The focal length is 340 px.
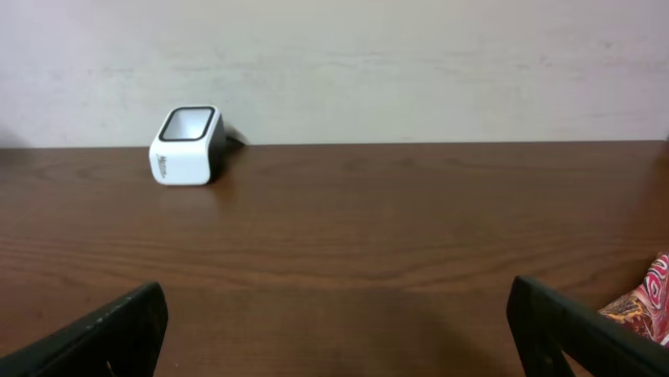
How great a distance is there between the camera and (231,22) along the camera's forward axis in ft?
1.708

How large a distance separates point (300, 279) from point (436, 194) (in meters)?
0.226

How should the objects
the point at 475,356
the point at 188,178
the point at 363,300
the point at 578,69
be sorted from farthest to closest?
the point at 578,69 > the point at 188,178 > the point at 363,300 > the point at 475,356

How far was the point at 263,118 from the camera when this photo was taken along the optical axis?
1.955 feet

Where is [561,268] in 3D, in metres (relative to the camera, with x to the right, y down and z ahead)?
(0.227, 0.080, 0.331)

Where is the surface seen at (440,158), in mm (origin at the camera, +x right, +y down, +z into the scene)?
(176, -46, 546)

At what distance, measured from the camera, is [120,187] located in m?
0.512

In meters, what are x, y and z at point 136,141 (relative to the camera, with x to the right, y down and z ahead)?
(-0.370, -0.086, 0.639)

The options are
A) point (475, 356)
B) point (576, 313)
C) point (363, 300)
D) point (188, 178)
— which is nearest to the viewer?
point (576, 313)

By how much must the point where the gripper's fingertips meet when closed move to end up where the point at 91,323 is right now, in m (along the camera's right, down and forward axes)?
(-0.049, -0.007, -0.026)

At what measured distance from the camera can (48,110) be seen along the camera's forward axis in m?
0.622

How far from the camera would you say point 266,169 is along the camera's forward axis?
54.0 cm

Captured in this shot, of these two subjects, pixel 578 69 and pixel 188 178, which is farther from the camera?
pixel 578 69

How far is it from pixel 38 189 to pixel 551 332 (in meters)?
0.673

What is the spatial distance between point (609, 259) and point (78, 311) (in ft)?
1.701

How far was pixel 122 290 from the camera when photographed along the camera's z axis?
332 mm

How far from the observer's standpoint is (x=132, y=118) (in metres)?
0.616

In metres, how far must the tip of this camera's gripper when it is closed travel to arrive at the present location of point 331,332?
0.206

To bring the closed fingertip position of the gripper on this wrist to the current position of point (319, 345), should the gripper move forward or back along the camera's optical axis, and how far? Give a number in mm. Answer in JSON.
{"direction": "forward", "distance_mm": 177}

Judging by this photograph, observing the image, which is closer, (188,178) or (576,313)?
(576,313)

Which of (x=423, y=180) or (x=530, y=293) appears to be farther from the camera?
(x=423, y=180)

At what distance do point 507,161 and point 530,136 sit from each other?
0.343ft

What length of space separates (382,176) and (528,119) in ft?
0.933

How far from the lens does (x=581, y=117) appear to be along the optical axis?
56.3 centimetres

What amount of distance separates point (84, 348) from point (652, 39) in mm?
725

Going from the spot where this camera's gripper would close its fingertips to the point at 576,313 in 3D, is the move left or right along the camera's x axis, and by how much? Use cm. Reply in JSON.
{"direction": "right", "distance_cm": 5.2}

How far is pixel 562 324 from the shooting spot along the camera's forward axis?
7.4cm
